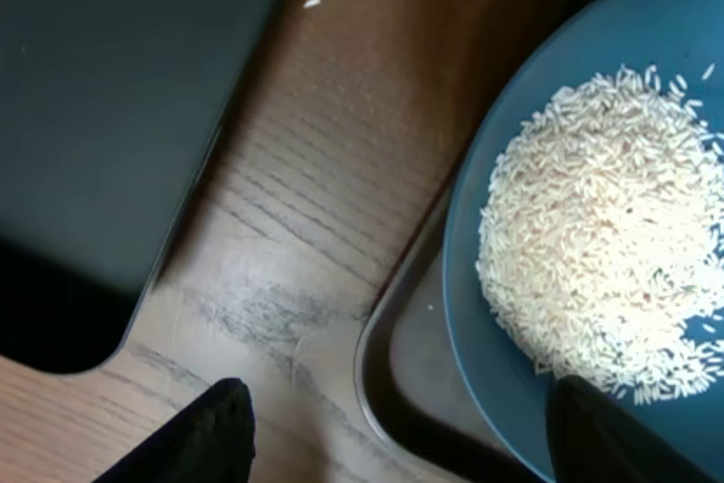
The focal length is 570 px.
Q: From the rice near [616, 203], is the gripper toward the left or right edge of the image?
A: left
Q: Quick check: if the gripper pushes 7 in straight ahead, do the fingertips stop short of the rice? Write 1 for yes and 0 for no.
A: 0
